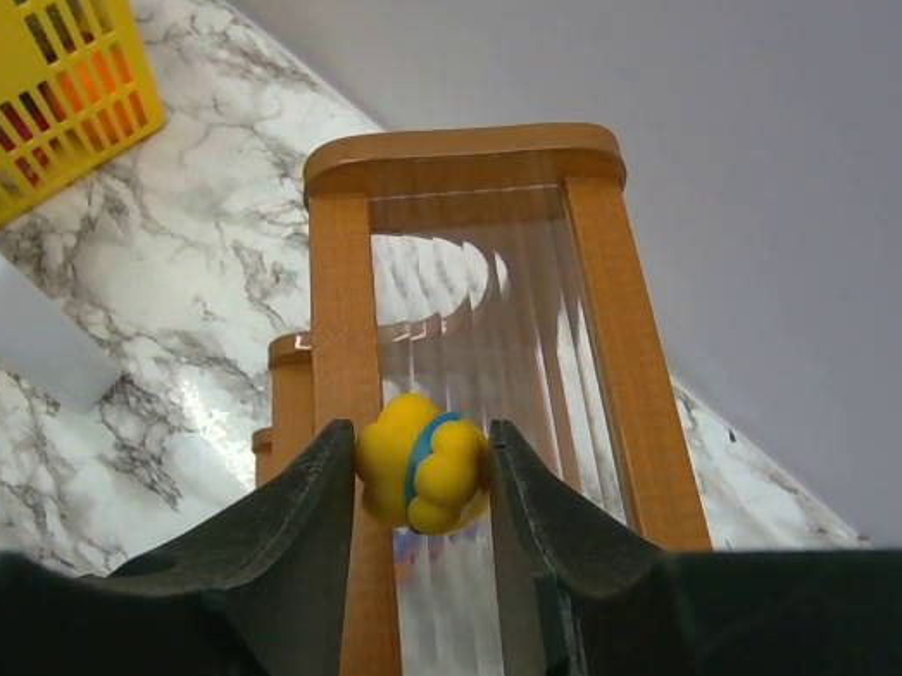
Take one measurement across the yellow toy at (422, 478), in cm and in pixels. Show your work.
True size ≈ 2.9 cm
Opposite edges: (422, 397), (422, 533)
Size in the image = 533 - 397 = 136 px
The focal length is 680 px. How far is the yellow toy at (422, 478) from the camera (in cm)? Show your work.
Depth = focal length × true size / size in the image = 680 × 2.9 / 136 = 14.5 cm
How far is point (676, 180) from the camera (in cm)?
39.7
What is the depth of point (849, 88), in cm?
28.7
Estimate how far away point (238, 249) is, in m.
0.561
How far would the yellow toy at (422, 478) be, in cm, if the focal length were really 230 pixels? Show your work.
Depth = focal length × true size / size in the image = 230 × 2.9 / 136 = 4.9 cm
